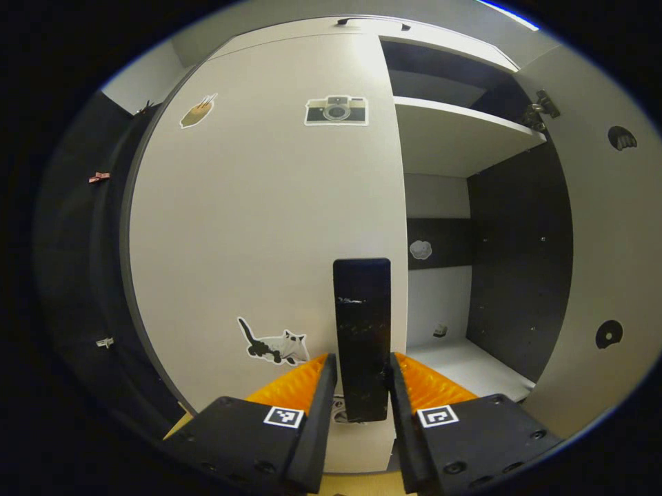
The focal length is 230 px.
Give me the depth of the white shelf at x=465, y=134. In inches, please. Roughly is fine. Relative to the camera, the white shelf at x=465, y=134 sits at a depth of 9 in.
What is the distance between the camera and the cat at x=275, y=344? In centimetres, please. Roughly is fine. The range from the camera to the cat at x=275, y=344 is 15 cm.
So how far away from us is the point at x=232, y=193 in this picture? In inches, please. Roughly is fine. The z-distance from the camera to the point at x=232, y=193 is 6 in.
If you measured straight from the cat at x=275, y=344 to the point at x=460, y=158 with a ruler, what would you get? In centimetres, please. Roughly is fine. Measured in 3D, the distance from the cat at x=275, y=344 to the point at x=460, y=158 is 41 cm.
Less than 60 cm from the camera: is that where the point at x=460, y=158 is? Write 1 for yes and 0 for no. 1
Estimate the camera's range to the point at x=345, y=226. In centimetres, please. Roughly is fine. The point at x=345, y=226 lies at roughly 14 cm from the camera.
